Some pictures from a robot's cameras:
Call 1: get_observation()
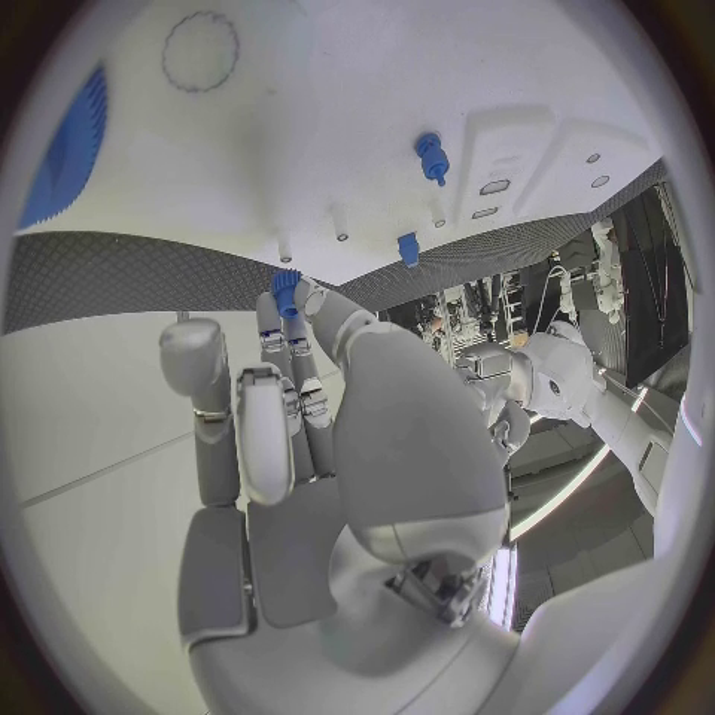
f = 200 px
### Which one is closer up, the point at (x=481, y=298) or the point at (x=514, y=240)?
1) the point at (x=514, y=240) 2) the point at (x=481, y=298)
1

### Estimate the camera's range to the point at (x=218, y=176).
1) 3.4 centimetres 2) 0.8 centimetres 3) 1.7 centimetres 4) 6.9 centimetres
4

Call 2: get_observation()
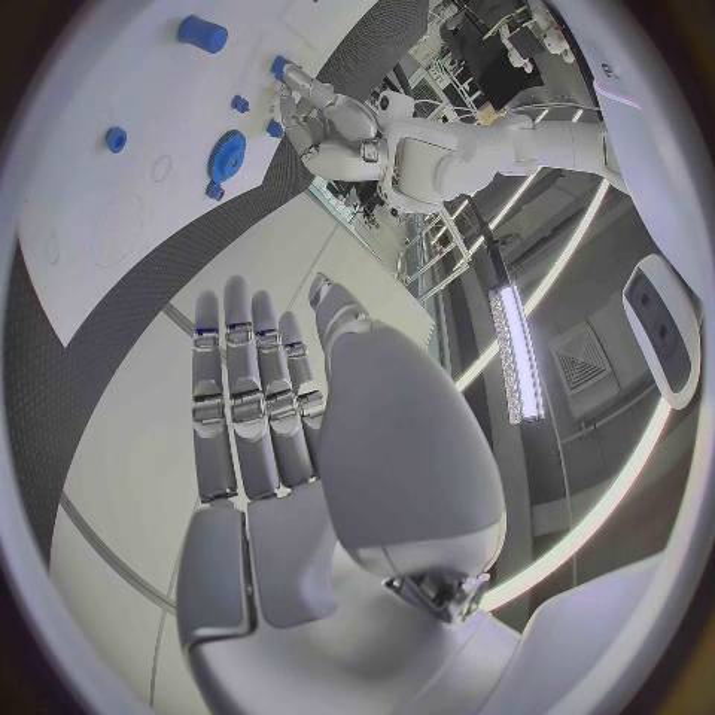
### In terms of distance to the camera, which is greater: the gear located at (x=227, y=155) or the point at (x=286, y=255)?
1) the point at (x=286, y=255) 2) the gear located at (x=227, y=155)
1

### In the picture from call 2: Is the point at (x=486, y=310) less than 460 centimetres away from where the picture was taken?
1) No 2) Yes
2

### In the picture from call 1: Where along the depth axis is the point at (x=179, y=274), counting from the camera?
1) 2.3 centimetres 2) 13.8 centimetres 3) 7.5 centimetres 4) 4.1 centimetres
2

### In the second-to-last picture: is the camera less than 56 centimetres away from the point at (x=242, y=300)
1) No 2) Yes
2

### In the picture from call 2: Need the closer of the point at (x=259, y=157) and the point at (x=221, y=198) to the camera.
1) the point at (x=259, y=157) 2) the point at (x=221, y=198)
2

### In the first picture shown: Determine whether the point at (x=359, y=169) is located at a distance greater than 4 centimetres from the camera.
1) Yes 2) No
1

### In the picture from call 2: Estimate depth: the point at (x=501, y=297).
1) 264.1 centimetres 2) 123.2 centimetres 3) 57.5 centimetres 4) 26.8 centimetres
3

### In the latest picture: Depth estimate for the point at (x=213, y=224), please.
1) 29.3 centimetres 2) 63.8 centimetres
1

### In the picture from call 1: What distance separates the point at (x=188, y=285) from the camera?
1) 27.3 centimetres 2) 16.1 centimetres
2

